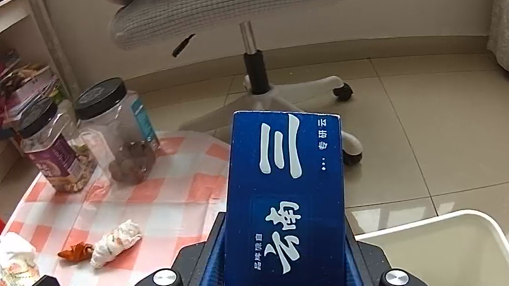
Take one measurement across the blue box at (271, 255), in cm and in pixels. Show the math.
True size ~ 3.9 cm
Edge pixels: (224, 255), (344, 257)
Size in the image = sqrt((344 - 224)**2 + (257 - 255)**2) = 120 px
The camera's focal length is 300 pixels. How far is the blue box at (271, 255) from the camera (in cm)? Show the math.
Depth = focal length * true size / size in the image = 300 * 3.9 / 120 = 9.8 cm
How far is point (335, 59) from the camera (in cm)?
124.0
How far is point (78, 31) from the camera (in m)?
1.102
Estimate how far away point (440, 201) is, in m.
0.645
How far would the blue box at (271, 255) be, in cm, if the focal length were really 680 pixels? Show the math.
Depth = focal length * true size / size in the image = 680 * 3.9 / 120 = 22.1 cm
